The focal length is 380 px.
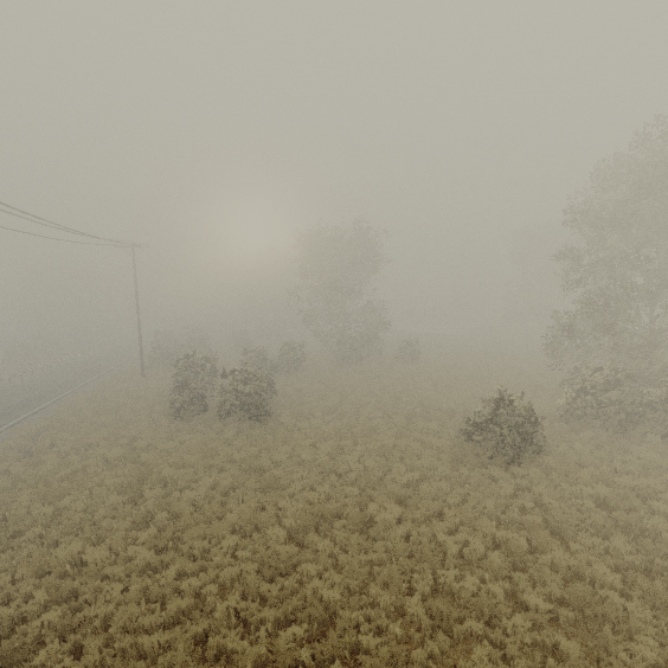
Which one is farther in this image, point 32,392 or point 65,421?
point 32,392

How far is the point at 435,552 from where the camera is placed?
32.0 ft

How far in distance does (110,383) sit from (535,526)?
110 ft

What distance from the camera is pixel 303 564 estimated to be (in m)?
9.22

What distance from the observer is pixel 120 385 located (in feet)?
101

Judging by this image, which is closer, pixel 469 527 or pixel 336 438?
pixel 469 527

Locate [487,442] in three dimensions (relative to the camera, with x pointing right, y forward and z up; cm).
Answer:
(681, 1688, -490)

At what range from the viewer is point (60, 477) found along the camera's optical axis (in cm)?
1459

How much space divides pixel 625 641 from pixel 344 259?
32747 millimetres

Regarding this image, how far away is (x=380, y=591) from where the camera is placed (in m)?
8.57

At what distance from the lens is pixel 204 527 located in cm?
1089

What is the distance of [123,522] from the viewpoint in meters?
11.4

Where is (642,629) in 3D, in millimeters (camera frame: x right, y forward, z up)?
(6214, 7573, -5992)

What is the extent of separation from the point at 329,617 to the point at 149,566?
5.30 metres

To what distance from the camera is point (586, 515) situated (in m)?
11.2

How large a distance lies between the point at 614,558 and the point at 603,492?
3189 millimetres

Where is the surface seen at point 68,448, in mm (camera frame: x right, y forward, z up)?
(-12752, 17646, -5533)

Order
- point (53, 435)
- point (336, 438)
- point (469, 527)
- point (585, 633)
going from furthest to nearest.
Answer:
point (53, 435) → point (336, 438) → point (469, 527) → point (585, 633)

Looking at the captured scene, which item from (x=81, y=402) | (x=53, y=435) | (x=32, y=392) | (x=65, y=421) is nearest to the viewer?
(x=53, y=435)

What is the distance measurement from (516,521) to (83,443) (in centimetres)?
1908

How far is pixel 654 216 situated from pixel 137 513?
90.8ft

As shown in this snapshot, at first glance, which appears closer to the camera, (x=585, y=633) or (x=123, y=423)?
(x=585, y=633)

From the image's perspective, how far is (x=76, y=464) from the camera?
16046 millimetres
